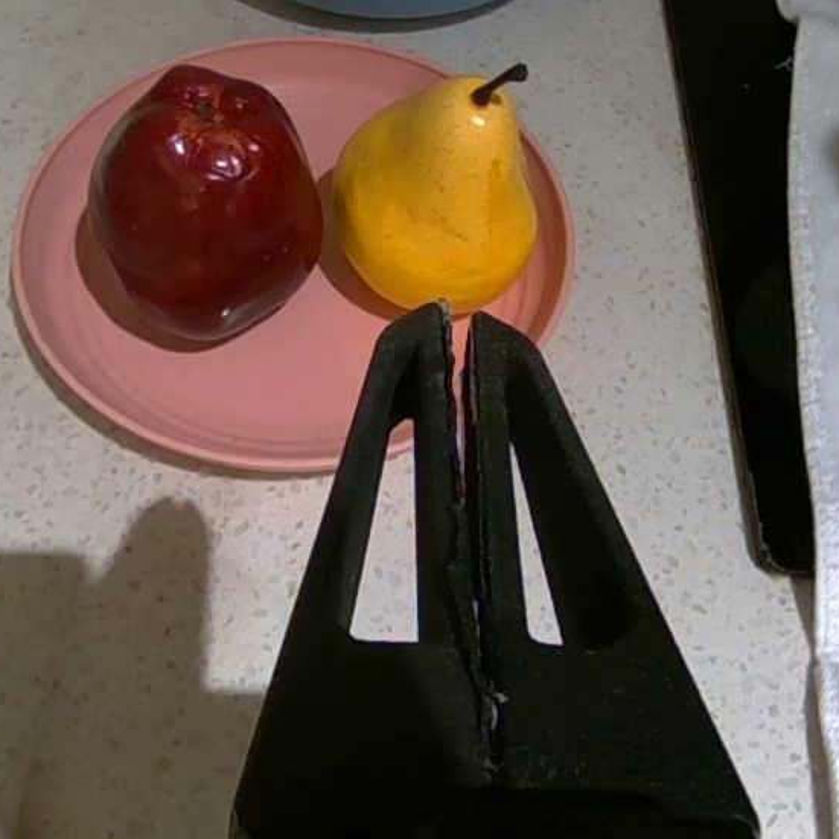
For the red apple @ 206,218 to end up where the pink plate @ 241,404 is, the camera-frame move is 0.5 cm to the right, 5.5 cm down and 4.6 cm forward.
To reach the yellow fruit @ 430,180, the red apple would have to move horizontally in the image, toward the right.
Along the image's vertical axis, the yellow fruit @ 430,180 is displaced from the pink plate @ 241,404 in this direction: up.
